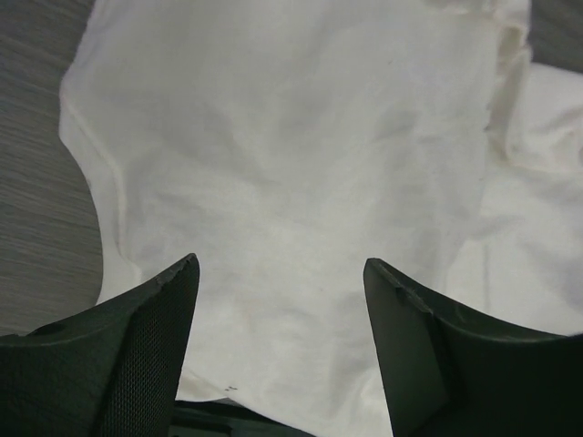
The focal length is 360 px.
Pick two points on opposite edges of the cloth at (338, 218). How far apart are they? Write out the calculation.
True span ≈ 27.9 cm
Edge pixels: (98, 218), (482, 218)
Span in pixels = 482 − 98 = 384 px
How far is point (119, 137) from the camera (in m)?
0.218
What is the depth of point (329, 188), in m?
0.248
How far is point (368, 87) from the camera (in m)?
0.224
